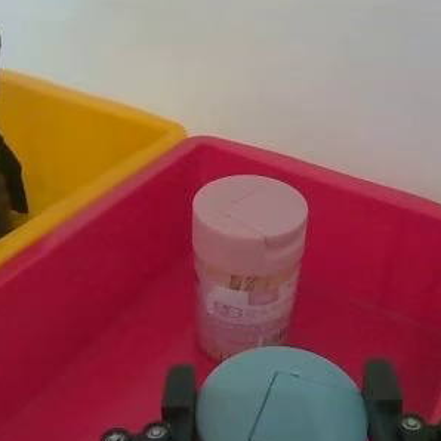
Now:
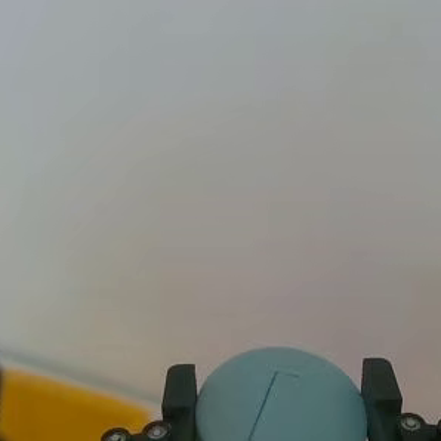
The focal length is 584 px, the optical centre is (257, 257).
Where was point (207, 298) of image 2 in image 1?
[267, 7]
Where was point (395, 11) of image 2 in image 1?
out of view
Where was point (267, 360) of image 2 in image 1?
moved
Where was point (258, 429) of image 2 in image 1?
moved
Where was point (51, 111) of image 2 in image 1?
out of view
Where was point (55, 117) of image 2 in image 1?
out of view
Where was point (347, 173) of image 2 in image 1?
out of view
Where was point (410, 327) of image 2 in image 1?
out of view
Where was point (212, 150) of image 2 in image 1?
out of view
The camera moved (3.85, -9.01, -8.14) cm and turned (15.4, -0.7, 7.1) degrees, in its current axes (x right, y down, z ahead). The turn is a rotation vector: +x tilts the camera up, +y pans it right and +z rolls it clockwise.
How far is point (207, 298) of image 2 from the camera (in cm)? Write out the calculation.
Same point in image 1: (267, 7)
Lens distortion: small
With the camera's turn undone = (267, 7) rotated by (-15.4, 0.7, -7.1) degrees = (254, 177)
Disparity in y = 177 - 298 = -121 px
Pixels from centre = 177 - 257 = -80 px
Depth = (focal length * move down - pixels from centre * move ahead) / disparity = (584 * (-9.01) - (-80) * (-8.14)) / (-121) = (-5261.84 - 651.2) / (-121) = -5913.04 / (-121) = 48.9 cm
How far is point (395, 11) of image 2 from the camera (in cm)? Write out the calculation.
Same point in image 1: out of view, so can't triangulate
Depth by eye ~ 34.0 cm
